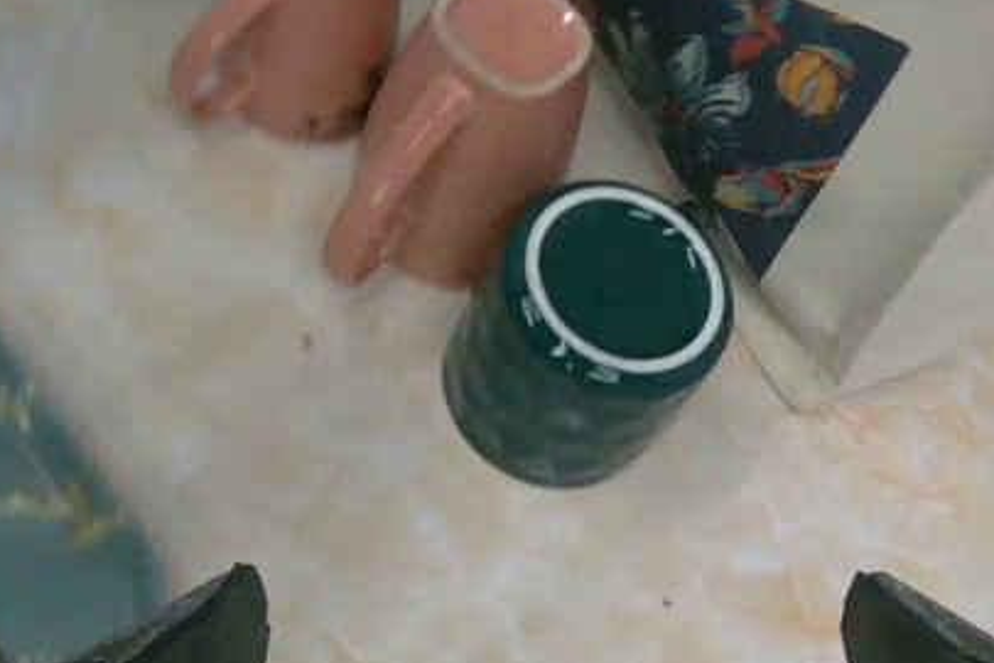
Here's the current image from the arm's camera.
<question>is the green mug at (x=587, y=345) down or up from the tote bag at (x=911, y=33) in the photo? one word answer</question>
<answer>down</answer>
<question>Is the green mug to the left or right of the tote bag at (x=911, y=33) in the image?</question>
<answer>left</answer>
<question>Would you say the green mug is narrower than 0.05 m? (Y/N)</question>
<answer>N</answer>
